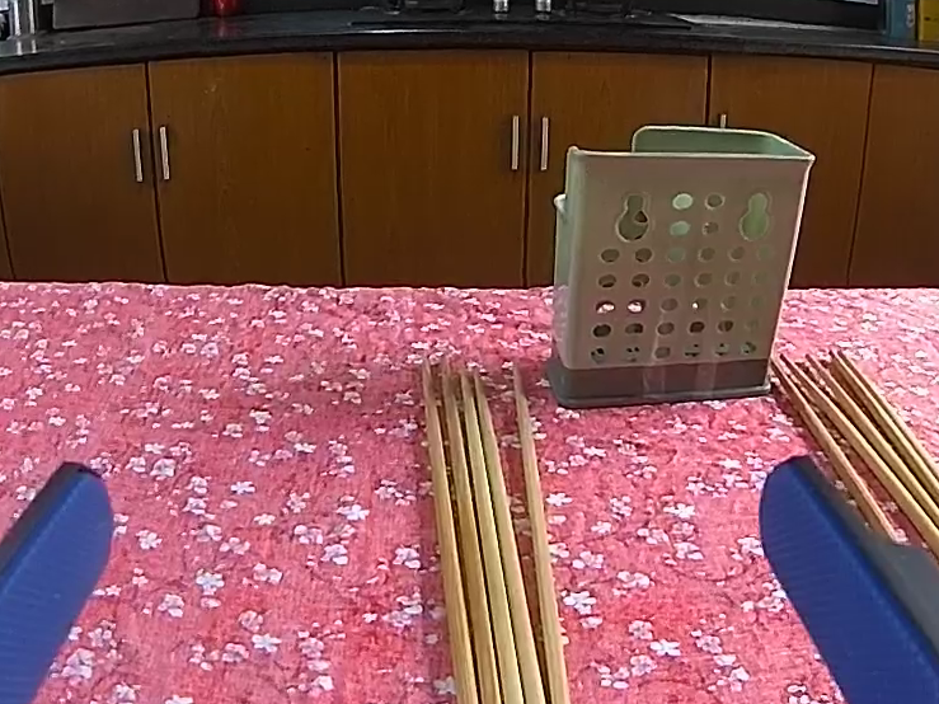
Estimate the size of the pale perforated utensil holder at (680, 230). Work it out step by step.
Physical size ≈ 15.7 cm
Opposite edges: (675, 401), (686, 127)
Size in pixels = sqrt((686 - 675)^2 + (401 - 127)^2) = 274 px
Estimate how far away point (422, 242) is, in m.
1.615
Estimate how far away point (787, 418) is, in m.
0.408
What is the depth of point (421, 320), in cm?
52.8
